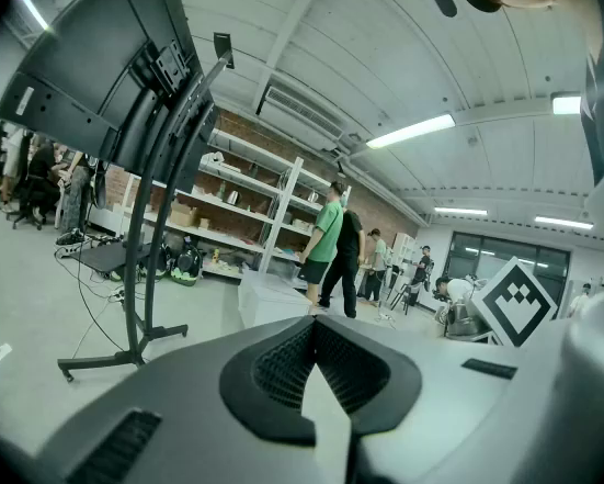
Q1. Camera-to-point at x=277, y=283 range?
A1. 1.92 m.

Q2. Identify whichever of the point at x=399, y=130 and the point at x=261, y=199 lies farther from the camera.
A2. The point at x=261, y=199.

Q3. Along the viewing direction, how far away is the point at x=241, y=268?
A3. 2.53 m.

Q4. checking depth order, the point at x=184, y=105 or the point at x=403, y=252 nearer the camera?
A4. The point at x=184, y=105.

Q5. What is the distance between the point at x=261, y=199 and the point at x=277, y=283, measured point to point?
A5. 1.69 m.

